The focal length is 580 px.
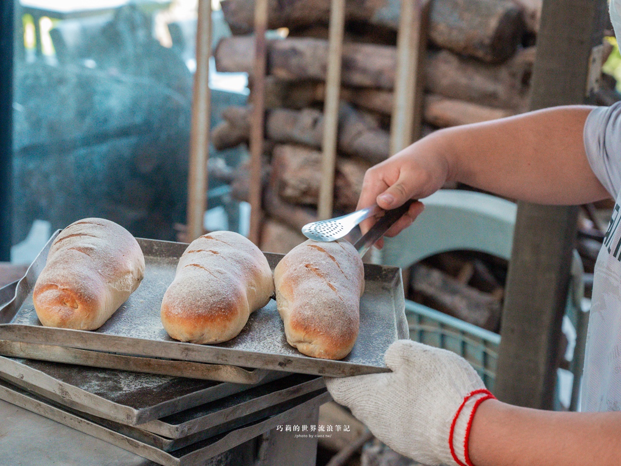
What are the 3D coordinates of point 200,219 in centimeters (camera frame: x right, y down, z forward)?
(-78, -10, 407)

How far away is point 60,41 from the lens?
4.54 meters

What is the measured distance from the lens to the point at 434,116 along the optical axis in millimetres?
3241

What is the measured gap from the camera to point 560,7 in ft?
7.07

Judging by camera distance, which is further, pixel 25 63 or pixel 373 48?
pixel 25 63

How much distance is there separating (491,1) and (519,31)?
22 cm

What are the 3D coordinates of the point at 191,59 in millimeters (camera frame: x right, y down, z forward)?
(-980, -1433, 4766)

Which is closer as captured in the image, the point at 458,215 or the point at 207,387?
the point at 207,387

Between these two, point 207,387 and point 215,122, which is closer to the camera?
point 207,387

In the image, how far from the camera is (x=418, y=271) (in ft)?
11.3

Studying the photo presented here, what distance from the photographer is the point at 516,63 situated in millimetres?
2921

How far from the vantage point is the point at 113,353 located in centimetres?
103

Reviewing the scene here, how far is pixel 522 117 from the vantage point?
5.33 ft

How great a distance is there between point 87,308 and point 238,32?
342cm

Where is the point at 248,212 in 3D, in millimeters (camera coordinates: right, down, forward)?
(-567, -182, 5249)

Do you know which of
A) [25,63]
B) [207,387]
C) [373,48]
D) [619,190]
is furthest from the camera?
[25,63]

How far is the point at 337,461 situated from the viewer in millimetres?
3009

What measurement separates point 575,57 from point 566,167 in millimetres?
819

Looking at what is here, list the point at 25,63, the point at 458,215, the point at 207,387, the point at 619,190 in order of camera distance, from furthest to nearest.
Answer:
the point at 25,63, the point at 458,215, the point at 619,190, the point at 207,387

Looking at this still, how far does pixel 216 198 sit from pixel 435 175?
12.3 ft

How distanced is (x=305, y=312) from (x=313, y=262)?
0.61ft

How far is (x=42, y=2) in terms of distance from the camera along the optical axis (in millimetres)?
4450

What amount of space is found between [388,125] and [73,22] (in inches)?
106
